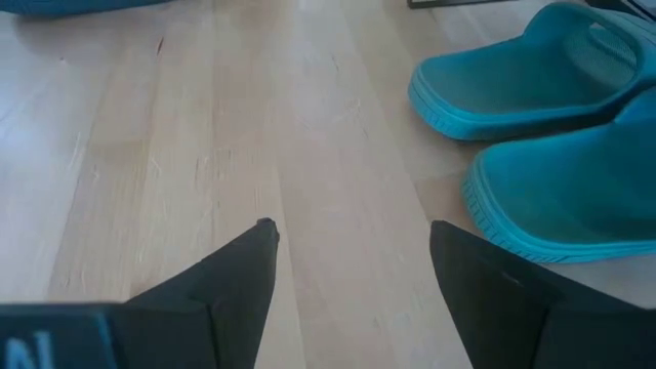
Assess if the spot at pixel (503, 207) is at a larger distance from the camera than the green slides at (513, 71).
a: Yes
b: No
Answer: b
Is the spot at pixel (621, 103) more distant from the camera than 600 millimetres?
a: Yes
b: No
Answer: b
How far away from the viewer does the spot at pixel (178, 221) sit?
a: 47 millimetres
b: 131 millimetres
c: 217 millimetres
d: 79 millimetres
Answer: c
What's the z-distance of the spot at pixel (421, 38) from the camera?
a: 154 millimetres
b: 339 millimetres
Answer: b
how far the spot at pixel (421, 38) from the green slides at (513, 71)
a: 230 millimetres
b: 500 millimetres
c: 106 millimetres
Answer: c
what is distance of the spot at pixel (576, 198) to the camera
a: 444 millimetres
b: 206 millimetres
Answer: b
